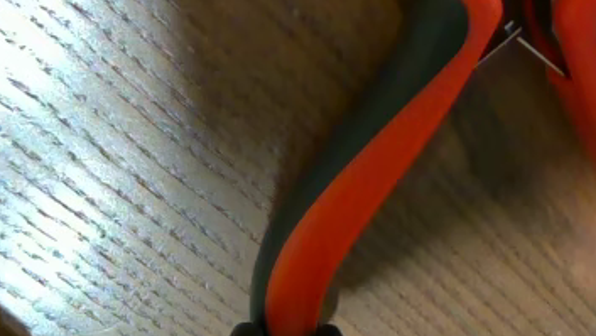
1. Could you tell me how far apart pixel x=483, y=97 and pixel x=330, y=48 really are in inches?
approx 1.0 inches
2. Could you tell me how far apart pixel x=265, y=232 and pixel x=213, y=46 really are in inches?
approx 1.3 inches
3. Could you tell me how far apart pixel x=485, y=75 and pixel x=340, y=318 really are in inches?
approx 2.1 inches
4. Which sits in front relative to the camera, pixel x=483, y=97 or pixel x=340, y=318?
That's pixel x=483, y=97.
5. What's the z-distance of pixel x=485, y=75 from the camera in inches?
About 3.3 inches from the camera.
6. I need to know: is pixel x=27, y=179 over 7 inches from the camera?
No.
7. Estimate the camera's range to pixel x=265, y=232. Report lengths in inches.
Roughly 3.8 inches.
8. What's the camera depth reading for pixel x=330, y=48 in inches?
The camera is 3.2 inches from pixel x=330, y=48.
